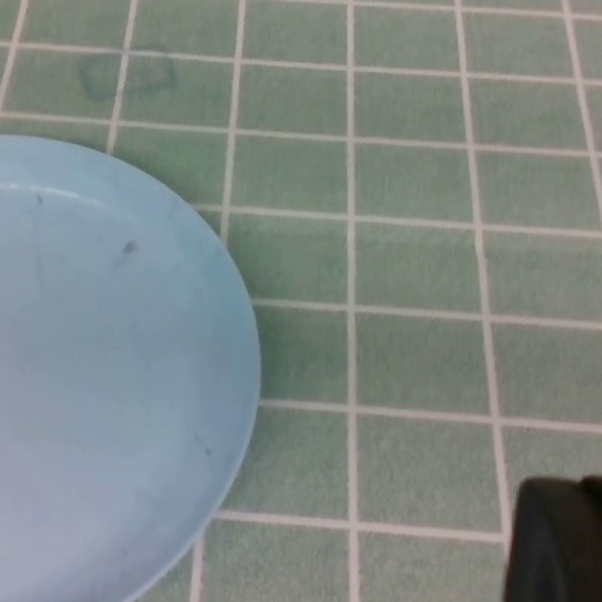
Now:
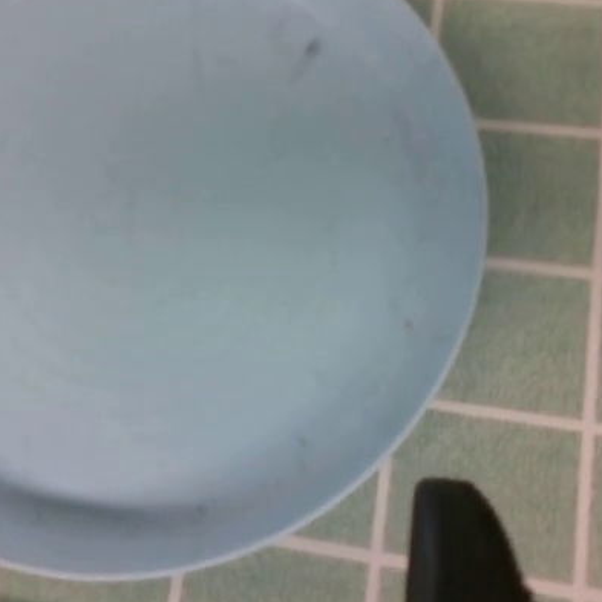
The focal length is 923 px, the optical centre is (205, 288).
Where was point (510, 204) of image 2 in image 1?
[284, 359]
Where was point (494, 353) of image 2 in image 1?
[278, 472]
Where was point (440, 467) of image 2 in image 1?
[241, 567]
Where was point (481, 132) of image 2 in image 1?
[258, 307]
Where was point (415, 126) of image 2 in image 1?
[209, 301]
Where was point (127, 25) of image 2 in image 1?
out of view
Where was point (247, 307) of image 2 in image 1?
[79, 445]
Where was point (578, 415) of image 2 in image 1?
[345, 517]
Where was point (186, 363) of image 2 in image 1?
[27, 494]
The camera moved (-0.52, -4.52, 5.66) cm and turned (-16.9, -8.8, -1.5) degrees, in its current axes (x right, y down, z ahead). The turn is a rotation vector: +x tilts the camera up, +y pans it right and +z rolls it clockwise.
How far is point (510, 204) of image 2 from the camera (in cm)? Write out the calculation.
Same point in image 1: (284, 359)
Lens distortion: small
Corrected for the turn = (284, 359) rotated by (16.9, 8.8, 1.5) degrees = (436, 85)
Parallax in y = 85 - 204 = -119 px
Pixels from centre = 85 - 288 = -203 px
Depth = (focal length * move down - pixels from centre * move ahead) / parallax = (923 * (-4.52) - (-203) * 5.66) / (-119) = (-4171.96 - (-1148.98)) / (-119) = -3022.98 / (-119) = 25.4 cm
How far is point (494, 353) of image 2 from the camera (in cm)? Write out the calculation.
Same point in image 1: (278, 472)
Lens distortion: small
Corrected for the turn = (278, 472) rotated by (16.9, 8.8, 1.5) degrees = (421, 201)
Parallax in y = 201 - 353 = -152 px
Pixels from centre = 201 - 288 = -87 px
Depth = (focal length * move down - pixels from centre * move ahead) / parallax = (923 * (-4.52) - (-87) * 5.66) / (-152) = (-4171.96 - (-492.42)) / (-152) = -3679.54 / (-152) = 24.2 cm
